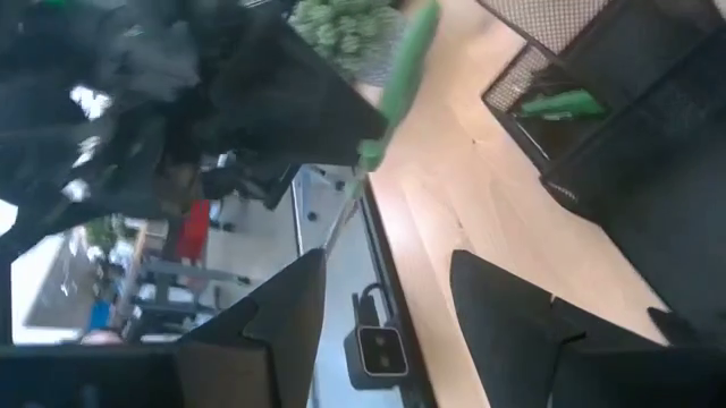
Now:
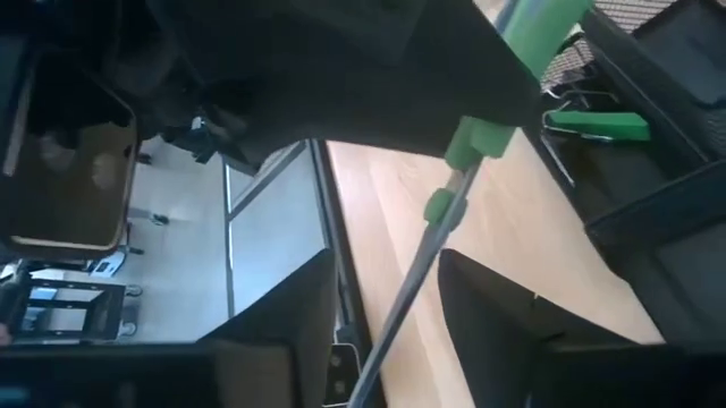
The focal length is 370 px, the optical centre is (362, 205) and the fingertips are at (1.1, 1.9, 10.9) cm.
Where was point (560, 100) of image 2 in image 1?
[528, 94]
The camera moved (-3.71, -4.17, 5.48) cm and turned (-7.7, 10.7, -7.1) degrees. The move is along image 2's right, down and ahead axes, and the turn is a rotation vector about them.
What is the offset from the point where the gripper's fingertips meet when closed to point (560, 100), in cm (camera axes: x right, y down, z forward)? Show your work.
Same point in image 1: (528, 94)
Lens distortion: small
With the camera's turn undone = (528, 94) rotated by (7.7, -10.7, 7.1) degrees = (471, 64)
Shift in x = 471 - 560 = -89 px
Pixels from centre = 471 - 362 = 109 px
Depth = (focal length × move right - pixels from centre × move ahead) / shift = (370 × (-3.71) - 109 × 5.48) / (-89) = (-1372.7 - 597.32) / (-89) = -1970.02 / (-89) = 22.1 cm
Right of the camera ≈ 12.0 cm
Down from the camera ≈ -6.3 cm
Offset = (right, down, depth) - fingertips = (12.0, -6.3, 22.1) - (1.1, 1.9, 10.9) = (10.9, -8.2, 11.2) cm
Between the fingers? no
